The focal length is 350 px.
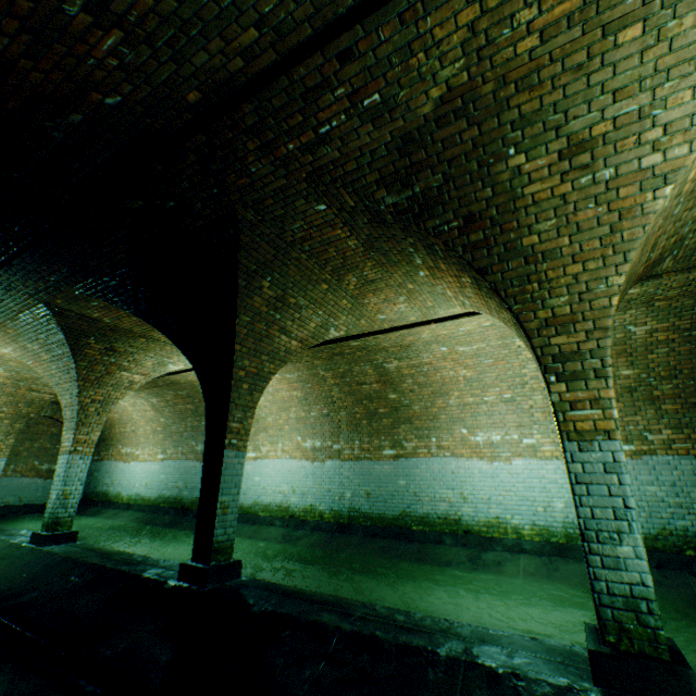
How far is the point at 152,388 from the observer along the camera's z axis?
42.1 feet

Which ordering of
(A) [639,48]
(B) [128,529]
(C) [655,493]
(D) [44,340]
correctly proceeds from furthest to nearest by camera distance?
(B) [128,529] → (D) [44,340] → (C) [655,493] → (A) [639,48]

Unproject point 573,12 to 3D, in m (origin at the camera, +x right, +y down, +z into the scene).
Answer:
(1.43, -2.12, 2.20)

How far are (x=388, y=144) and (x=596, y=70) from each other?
5.21 feet

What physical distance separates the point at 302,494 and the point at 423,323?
21.3 feet

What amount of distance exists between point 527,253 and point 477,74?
5.32ft

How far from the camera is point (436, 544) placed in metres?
7.89

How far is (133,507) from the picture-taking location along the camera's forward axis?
45.5 ft

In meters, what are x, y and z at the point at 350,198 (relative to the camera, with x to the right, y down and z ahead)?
(0.03, -1.61, 3.76)

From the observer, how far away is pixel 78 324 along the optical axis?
7078 millimetres

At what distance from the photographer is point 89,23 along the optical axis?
206 centimetres

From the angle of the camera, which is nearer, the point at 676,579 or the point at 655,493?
the point at 676,579

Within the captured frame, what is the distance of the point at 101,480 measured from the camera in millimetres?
15703

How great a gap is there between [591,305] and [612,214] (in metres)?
0.80

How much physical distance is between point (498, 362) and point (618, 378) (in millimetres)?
2221

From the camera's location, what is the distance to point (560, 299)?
3414 mm

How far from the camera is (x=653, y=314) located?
620cm

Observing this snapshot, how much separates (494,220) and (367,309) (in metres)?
3.29

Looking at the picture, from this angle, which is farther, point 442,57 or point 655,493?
point 655,493

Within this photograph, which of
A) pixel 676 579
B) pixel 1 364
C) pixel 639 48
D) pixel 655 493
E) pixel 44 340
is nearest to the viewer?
pixel 639 48

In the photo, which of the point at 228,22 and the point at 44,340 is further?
the point at 44,340

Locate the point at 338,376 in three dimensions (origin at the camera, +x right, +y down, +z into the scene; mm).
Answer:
(-256, 800, 9656)

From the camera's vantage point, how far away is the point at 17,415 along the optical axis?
1078 cm
